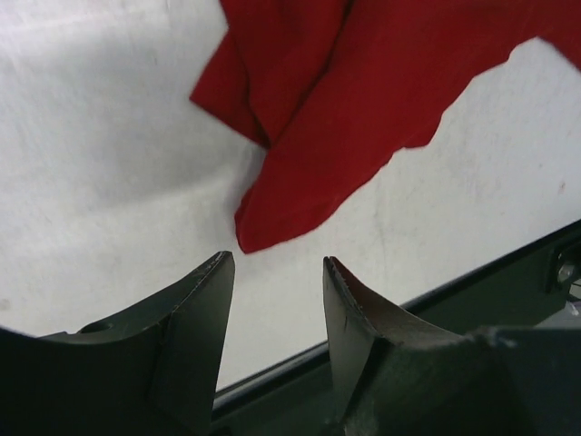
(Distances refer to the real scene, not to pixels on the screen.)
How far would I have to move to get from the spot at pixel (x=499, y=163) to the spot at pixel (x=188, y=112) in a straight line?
273 millimeters
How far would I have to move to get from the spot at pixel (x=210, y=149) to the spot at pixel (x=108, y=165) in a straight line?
55 millimeters
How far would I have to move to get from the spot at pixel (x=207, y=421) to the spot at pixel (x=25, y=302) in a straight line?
149 millimeters
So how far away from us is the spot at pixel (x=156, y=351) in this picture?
70 millimeters
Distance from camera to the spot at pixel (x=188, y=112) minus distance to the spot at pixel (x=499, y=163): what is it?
-123 millimeters
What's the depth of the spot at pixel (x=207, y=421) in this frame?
115 millimeters
